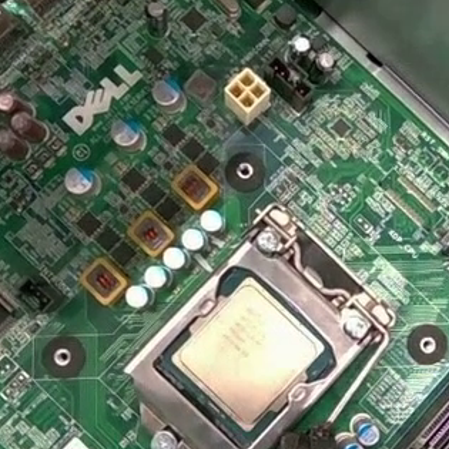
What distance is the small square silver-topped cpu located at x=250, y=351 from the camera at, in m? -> 0.159 m.
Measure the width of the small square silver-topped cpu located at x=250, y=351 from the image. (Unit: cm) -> Probably around 3.2 cm.
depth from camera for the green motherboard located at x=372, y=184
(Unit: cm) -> Close to 17.3 cm.
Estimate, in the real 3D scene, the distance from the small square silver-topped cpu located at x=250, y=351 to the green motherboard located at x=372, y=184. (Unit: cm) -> About 6.2 cm apart.
